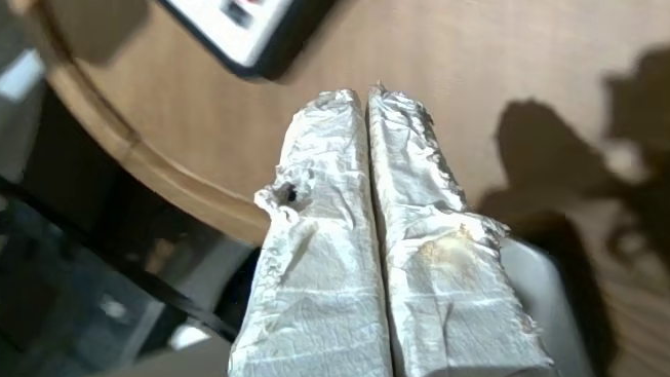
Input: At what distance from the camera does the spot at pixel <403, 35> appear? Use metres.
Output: 0.281 metres
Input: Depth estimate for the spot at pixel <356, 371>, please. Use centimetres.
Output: 7.3 centimetres
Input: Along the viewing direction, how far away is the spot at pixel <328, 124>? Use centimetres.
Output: 11.0 centimetres
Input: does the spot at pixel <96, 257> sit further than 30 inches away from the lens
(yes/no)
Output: no
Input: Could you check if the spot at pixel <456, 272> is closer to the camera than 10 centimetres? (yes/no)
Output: yes
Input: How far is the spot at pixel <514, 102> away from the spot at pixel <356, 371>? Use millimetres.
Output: 215 millimetres
